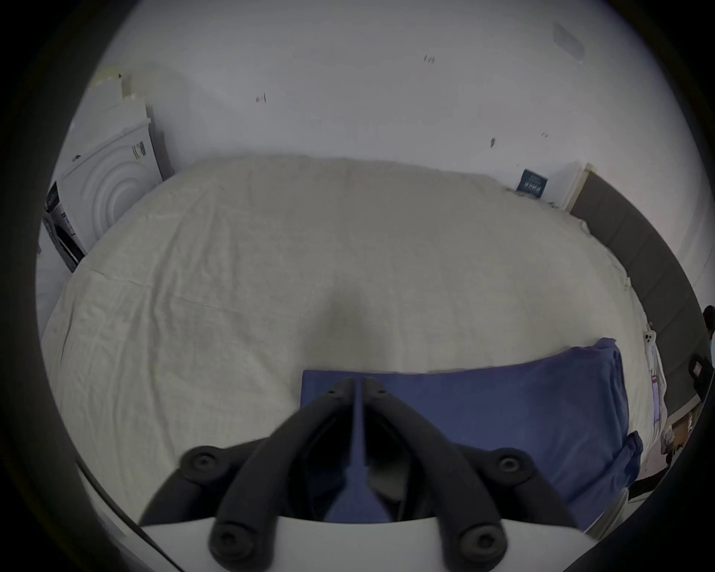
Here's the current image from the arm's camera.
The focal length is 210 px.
the spot at pixel (x=205, y=393)/the spot at pixel (x=385, y=400) closer to camera ... The spot at pixel (x=385, y=400).
foreground pick, the spot at pixel (x=362, y=222) vs the spot at pixel (x=197, y=419) ... The spot at pixel (x=197, y=419).
deeper object, the spot at pixel (x=254, y=412) vs the spot at pixel (x=401, y=143) ... The spot at pixel (x=401, y=143).
dist the spot at pixel (x=385, y=400) to the spot at pixel (x=254, y=412) ... 6.5 inches.
camera-to-spot at pixel (x=457, y=186) distance ... 23.4 inches.
the spot at pixel (x=457, y=186) to the spot at pixel (x=205, y=393) straight line ... 31.0 inches.
